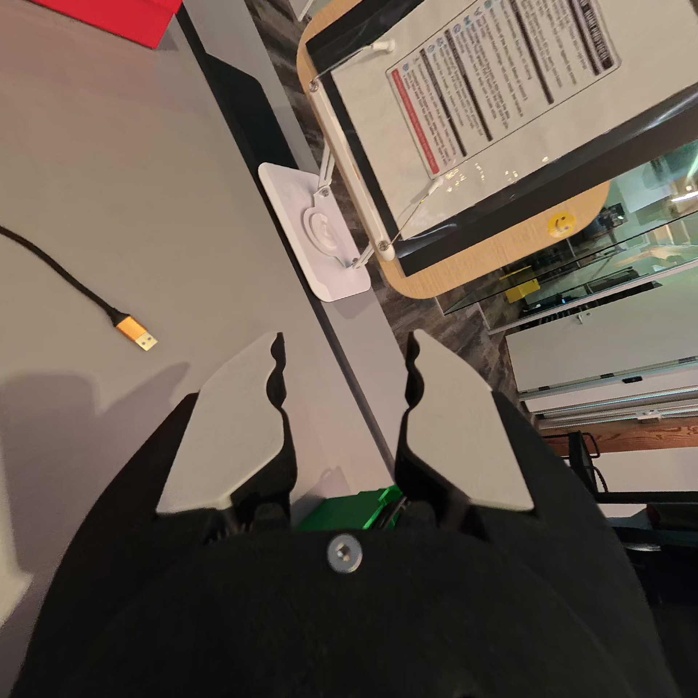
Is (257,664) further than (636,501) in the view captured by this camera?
No

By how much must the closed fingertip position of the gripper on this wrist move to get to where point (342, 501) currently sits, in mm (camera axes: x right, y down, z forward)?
(-5, 170, 167)

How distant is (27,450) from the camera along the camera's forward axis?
0.188 meters

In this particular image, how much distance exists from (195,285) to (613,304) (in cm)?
473.2

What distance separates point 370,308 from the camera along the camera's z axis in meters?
0.537

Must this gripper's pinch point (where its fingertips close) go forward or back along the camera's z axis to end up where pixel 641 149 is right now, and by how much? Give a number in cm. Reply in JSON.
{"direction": "forward", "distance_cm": 12.5}

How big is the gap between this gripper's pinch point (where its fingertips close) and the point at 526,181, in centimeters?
29.1

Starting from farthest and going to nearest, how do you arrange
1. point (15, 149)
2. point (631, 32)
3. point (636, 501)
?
1. point (636, 501)
2. point (631, 32)
3. point (15, 149)

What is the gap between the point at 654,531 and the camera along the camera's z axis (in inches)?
65.37

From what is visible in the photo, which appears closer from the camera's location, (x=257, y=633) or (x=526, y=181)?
(x=257, y=633)

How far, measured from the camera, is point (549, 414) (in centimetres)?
418.4

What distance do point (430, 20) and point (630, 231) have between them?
5223 mm

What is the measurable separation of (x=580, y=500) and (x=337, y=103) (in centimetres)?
41.6

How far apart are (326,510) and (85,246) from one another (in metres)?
0.329

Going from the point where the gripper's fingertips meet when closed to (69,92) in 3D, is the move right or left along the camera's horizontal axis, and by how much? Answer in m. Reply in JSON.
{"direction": "left", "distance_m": 0.257}

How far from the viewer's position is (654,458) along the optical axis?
3620mm

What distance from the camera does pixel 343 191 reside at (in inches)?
82.92

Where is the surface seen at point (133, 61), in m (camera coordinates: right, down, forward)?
(-0.242, -0.323, 0.329)

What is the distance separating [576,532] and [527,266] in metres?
3.188

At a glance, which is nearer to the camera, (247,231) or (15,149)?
(15,149)

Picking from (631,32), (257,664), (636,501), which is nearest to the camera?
(257,664)

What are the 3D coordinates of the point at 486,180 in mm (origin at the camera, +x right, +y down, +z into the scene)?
(146, -179, 310)

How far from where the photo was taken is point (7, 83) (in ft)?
0.781

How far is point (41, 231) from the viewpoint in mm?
227

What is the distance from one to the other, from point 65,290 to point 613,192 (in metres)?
5.996

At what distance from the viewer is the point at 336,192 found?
79.48 inches

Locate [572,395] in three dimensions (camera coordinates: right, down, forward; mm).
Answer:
(2647, 553, 3465)
